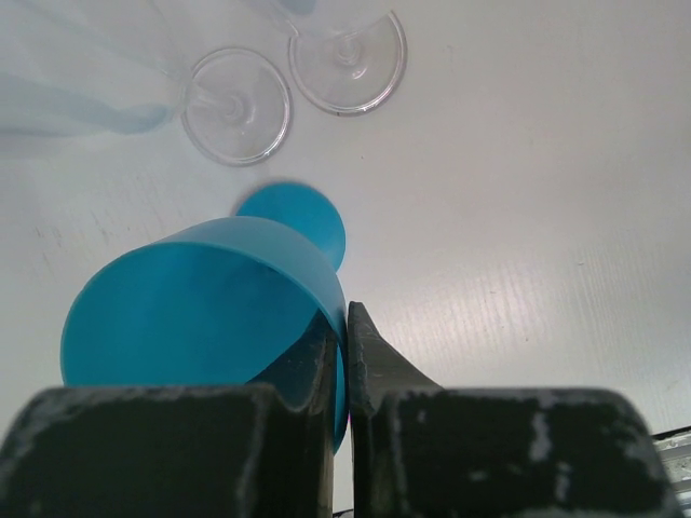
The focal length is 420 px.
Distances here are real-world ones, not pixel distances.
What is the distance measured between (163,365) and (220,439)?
0.494 feet

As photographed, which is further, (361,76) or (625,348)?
(625,348)

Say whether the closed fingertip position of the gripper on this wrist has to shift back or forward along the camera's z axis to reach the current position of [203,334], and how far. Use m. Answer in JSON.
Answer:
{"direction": "forward", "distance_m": 0.032}

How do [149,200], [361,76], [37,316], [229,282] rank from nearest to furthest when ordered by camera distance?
[229,282] → [361,76] → [149,200] → [37,316]

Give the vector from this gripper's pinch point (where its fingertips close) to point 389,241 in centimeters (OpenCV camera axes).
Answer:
(2.9, -3.1, 12.6)

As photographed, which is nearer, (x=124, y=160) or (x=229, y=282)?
(x=229, y=282)

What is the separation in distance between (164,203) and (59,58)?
0.350 ft

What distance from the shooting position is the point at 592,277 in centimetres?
27.4

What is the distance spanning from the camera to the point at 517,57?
9.67 inches

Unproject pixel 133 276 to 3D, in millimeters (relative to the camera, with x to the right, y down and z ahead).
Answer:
(-81, 6, 157)

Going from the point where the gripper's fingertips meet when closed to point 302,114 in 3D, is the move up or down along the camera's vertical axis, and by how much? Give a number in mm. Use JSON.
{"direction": "up", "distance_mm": 108}

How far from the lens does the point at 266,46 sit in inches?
9.89

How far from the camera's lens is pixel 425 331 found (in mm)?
289

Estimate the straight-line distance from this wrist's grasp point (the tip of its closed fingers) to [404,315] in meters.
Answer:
0.145

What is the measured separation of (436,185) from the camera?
0.871ft

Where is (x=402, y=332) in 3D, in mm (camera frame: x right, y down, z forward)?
(37, 50, 290)

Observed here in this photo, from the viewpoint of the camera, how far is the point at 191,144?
0.267 metres

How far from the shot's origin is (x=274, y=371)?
86 millimetres

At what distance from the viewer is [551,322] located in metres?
0.283

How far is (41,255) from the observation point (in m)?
0.290

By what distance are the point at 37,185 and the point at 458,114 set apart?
0.915 ft

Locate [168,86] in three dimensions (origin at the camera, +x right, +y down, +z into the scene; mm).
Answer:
(-112, -108, 259)

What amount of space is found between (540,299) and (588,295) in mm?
32

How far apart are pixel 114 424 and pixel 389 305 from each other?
0.258 m

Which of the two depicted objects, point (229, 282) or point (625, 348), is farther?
point (625, 348)

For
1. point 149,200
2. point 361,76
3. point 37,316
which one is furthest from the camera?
point 37,316

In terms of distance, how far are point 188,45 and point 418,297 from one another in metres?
0.214
